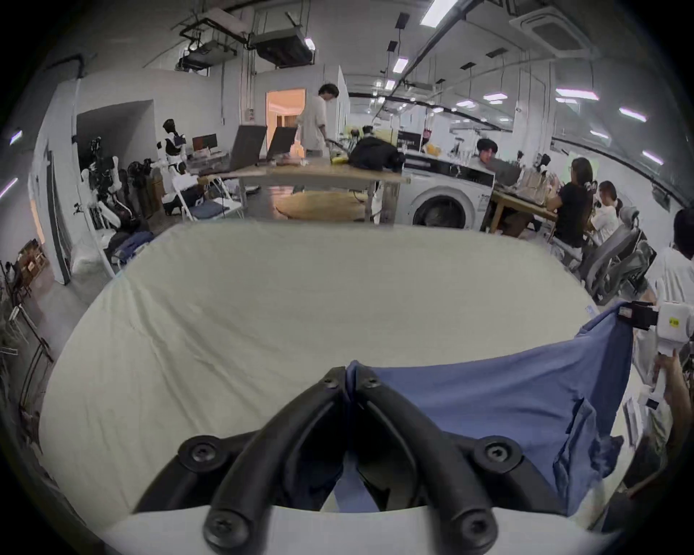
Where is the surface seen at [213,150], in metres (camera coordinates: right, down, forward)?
(-3.139, -3.023, 3.572)

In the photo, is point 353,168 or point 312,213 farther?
point 312,213

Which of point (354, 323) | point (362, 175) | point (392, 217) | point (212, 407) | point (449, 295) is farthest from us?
point (392, 217)

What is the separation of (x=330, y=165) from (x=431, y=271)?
0.736 meters

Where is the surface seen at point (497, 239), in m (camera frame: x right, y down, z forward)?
(0.723, -0.190, 0.813)

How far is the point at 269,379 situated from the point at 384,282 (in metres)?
0.332

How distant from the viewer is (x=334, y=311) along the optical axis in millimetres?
403

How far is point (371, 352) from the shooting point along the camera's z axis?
0.333 meters

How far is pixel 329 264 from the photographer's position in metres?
0.540

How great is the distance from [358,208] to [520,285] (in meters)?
1.048

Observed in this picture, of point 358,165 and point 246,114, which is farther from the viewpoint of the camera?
point 246,114

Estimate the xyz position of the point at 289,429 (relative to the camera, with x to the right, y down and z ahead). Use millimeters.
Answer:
(-21, 56, 61)

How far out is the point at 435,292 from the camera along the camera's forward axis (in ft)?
1.541

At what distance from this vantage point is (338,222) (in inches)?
31.16

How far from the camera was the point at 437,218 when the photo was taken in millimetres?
1136

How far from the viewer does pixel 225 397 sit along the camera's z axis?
0.239 metres

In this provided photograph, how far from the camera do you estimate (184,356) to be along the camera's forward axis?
10.78 inches

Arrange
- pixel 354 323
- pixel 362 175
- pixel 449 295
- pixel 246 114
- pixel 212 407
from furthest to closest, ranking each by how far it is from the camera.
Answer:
pixel 246 114
pixel 362 175
pixel 449 295
pixel 354 323
pixel 212 407

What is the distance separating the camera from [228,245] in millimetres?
592

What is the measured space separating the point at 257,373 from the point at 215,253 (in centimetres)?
43.8

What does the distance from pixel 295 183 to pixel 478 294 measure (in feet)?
2.906

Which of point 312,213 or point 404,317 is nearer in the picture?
point 404,317

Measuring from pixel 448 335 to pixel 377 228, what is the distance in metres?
0.512
